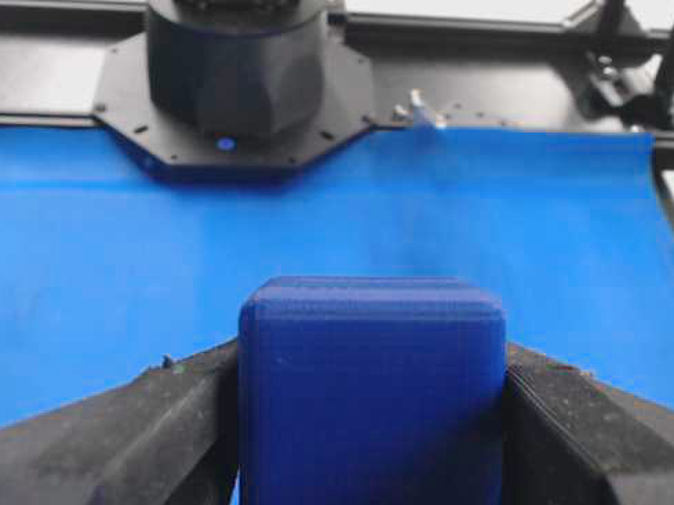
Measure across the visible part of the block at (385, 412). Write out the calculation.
Actual size ≈ 4.1 cm
Endpoints: (237, 412), (499, 412)
Size in pixels = 499 − 237 = 262 px
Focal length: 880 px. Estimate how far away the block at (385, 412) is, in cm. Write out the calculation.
Distance = focal length × actual size ÷ size in pixels = 880 × 4.1 ÷ 262 = 13.8 cm
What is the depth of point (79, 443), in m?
0.104
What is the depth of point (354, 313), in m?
0.135
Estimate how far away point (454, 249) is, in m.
0.580
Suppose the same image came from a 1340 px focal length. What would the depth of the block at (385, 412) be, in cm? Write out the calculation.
Distance = focal length × actual size ÷ size in pixels = 1340 × 4.1 ÷ 262 = 21.0 cm
